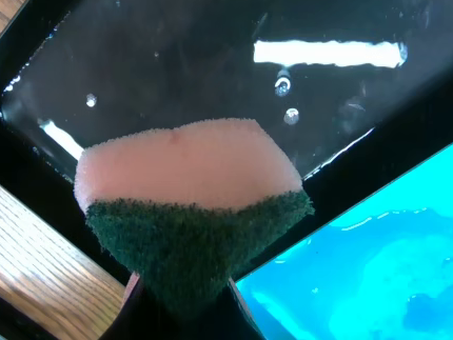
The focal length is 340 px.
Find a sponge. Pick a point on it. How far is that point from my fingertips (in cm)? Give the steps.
Where the fingertips would meet: pixel (177, 272), depth ≈ 9.5 cm
Sponge: pixel (191, 196), depth ≈ 6.9 cm
Ahead = object depth - fingertip depth = 6.9 - 9.5 = -2.6 cm
Right of the fingertips ≈ 0.3 cm
Down from the fingertips ≈ -2.5 cm
Straight-line distance = √(ahead² + right² + down²) = √((-2.6)² + 0.3² + (-2.5)²) = 3.6 cm
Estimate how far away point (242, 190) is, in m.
0.07
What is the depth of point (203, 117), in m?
0.21
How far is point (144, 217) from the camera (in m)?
0.07
